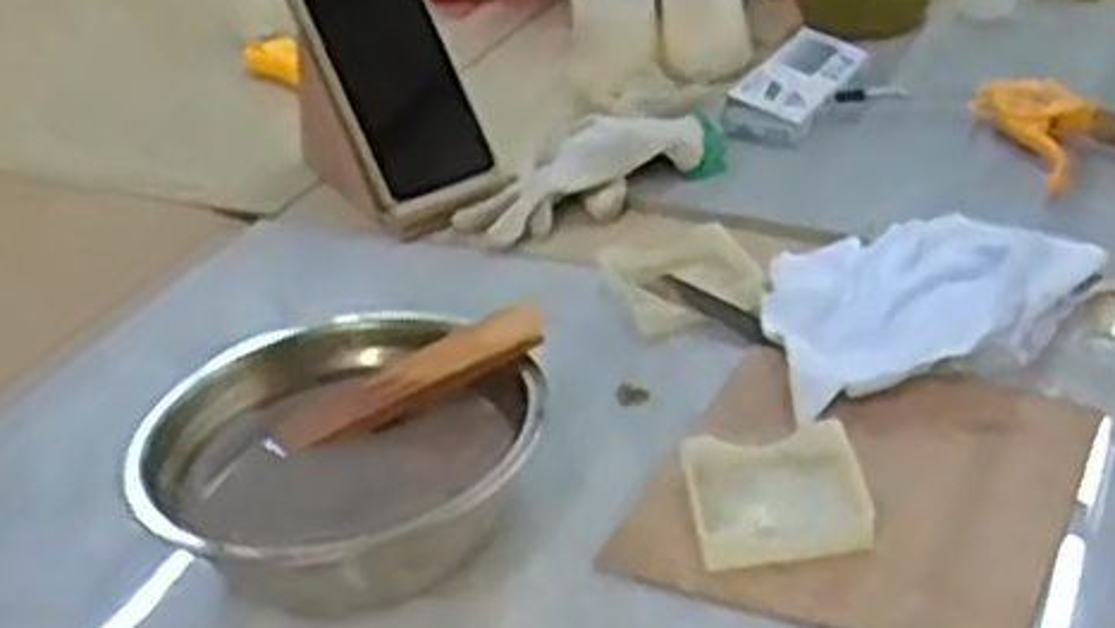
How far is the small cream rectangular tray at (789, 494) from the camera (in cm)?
66.6
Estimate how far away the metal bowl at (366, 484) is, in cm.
66.0
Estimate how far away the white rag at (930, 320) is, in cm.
78.1
